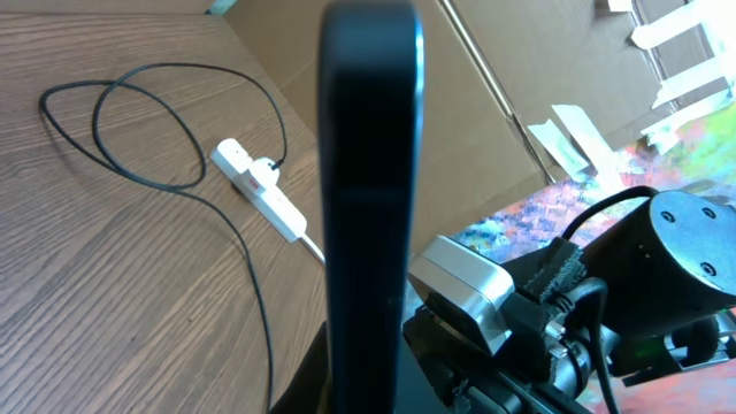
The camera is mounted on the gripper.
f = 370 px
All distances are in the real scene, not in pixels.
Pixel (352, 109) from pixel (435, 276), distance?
12.5 cm
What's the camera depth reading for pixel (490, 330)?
14.3 cm
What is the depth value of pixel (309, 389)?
6.1 cm
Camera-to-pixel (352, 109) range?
4.2 cm
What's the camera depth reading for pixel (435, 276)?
15.6 cm
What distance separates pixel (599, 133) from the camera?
91.3 cm
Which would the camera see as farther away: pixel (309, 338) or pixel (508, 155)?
pixel (508, 155)
